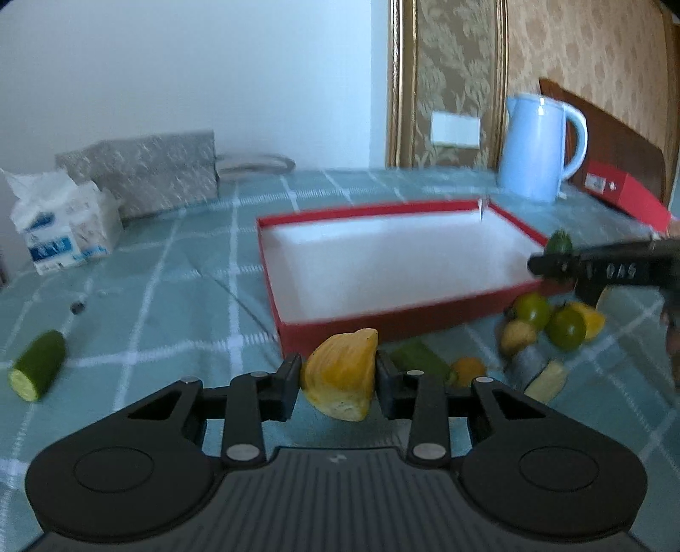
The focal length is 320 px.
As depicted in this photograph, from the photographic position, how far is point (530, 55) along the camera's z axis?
73.3 centimetres

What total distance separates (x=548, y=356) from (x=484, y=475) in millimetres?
153

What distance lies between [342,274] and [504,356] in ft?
0.526

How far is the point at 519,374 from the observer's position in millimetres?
166

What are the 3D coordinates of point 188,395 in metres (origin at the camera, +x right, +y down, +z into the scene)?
(-0.043, 0.033, 0.081)

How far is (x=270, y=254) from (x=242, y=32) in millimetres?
634

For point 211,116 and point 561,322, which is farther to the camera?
point 211,116

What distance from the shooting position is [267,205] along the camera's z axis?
464 mm

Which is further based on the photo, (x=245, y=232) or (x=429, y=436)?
(x=245, y=232)

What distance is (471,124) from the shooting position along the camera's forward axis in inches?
30.22

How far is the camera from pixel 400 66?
626 mm

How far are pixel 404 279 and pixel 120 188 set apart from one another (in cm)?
44.0

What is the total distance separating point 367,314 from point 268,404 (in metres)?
0.115

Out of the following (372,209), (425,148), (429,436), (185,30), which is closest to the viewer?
(429,436)

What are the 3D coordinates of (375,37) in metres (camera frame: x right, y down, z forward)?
(0.097, -0.630, 0.633)

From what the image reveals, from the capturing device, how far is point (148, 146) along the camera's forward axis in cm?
40.0

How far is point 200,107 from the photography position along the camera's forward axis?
630 millimetres

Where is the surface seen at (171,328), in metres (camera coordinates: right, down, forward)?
(-0.134, 0.037, 0.231)

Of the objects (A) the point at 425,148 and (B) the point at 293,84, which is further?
(A) the point at 425,148

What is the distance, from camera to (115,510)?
1.36 inches

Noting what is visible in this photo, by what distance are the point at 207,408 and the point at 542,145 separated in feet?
2.361

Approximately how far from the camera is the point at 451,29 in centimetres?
60.4

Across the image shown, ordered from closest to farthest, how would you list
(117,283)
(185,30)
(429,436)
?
1. (429,436)
2. (117,283)
3. (185,30)
